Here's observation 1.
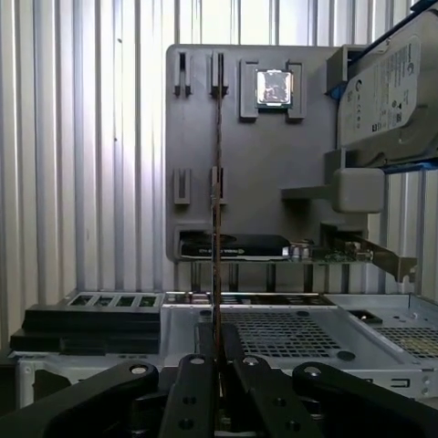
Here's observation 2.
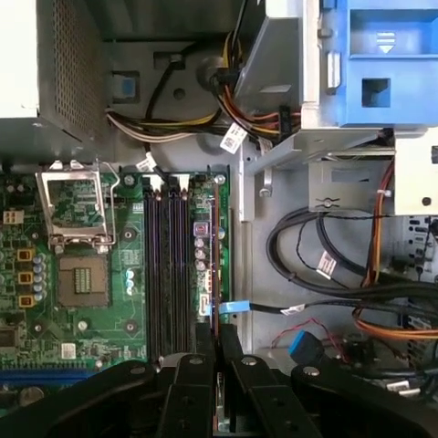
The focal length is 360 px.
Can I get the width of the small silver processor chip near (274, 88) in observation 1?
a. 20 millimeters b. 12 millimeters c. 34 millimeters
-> c. 34 millimeters
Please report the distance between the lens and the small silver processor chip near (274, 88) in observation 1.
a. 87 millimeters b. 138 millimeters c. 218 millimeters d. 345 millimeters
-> d. 345 millimeters
